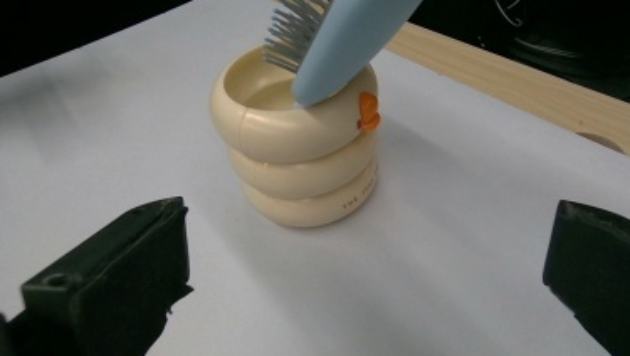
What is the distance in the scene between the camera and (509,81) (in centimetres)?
37.5

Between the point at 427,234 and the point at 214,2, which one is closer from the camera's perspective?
the point at 427,234

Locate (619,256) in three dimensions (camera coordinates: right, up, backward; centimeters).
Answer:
(5.7, -1.5, -6.5)

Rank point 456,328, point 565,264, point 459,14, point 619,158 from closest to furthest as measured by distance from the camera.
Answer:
point 565,264
point 456,328
point 619,158
point 459,14

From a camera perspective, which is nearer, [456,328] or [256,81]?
[456,328]

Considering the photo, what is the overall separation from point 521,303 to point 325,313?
0.115 m

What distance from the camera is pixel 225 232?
26.9 cm

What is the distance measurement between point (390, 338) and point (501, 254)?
0.090m

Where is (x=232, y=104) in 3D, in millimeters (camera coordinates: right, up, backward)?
(-45, 40, -201)

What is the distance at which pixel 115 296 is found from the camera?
0.062 metres

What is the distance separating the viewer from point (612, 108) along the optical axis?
32.9cm

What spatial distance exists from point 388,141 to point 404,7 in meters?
0.189

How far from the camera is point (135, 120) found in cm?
37.9

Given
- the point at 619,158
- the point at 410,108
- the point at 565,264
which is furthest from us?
the point at 410,108

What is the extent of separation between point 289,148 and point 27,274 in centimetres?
22.5

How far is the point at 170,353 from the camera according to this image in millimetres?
217

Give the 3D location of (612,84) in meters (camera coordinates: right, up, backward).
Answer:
(1.120, 0.351, -1.325)

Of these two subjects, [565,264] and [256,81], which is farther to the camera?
[256,81]

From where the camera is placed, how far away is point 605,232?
0.067m

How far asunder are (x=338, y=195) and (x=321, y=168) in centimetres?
3.0

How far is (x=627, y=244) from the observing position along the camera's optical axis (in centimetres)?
6.4

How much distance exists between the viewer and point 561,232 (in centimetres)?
7.7

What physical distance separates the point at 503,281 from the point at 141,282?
21.2 centimetres
